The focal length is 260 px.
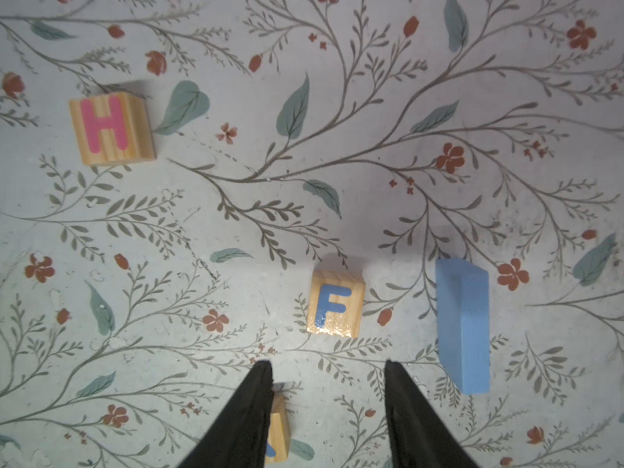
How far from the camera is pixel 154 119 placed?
0.482 ft

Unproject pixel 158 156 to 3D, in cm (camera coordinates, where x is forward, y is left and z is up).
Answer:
(15.0, 8.4, 4.0)

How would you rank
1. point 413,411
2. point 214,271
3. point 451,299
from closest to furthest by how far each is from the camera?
point 413,411 → point 451,299 → point 214,271

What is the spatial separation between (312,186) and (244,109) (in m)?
0.053

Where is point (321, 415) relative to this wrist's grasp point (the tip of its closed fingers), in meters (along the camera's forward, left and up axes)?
(0.074, -0.002, -0.059)

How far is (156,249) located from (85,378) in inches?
3.57

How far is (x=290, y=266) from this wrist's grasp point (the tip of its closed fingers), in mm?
70

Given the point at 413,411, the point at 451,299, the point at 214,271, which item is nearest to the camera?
the point at 413,411

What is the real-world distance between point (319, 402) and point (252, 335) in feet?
0.193

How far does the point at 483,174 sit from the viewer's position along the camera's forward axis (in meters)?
0.142

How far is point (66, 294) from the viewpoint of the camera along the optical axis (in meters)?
0.164

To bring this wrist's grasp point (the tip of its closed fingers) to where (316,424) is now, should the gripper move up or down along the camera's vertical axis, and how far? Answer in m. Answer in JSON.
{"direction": "down", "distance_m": 0.066}

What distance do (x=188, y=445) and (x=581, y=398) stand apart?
0.253m

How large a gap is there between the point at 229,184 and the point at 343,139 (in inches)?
2.67

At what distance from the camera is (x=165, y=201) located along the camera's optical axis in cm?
15.3

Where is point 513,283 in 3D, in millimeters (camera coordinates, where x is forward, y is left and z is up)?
(151, -122, -28)

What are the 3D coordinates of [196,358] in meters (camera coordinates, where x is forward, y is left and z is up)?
(0.167, 0.070, -0.071)

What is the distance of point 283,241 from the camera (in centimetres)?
15.4

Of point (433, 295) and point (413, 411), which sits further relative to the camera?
point (433, 295)

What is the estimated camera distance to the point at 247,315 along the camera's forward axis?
161 mm

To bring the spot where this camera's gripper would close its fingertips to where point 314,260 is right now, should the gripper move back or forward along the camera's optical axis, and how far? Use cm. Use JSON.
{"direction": "forward", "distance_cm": 5.9}

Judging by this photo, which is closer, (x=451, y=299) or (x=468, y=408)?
(x=451, y=299)

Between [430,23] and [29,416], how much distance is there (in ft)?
1.057

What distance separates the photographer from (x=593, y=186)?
0.140m

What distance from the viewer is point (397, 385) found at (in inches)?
3.09

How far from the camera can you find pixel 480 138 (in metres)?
0.140
